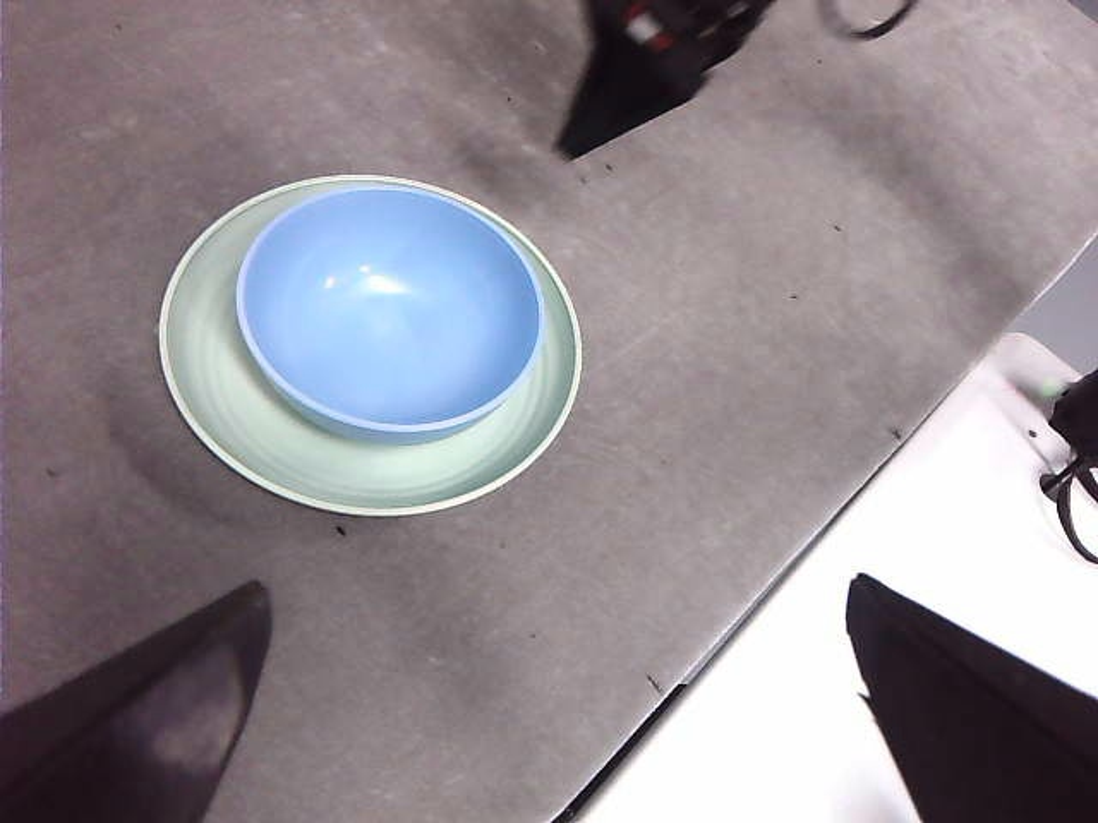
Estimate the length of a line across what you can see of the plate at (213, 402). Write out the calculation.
True size: about 20.1 cm
Opposite edges: (158, 346), (580, 346)
Size in the image = 580 - 158 = 422 px
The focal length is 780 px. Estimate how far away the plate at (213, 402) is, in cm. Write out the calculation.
Depth = focal length * true size / size in the image = 780 * 20.1 / 422 = 37.2 cm
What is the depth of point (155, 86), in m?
0.458
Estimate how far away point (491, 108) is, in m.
0.518
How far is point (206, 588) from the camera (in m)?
0.330
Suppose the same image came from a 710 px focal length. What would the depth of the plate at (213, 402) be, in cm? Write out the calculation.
Depth = focal length * true size / size in the image = 710 * 20.1 / 422 = 33.8 cm
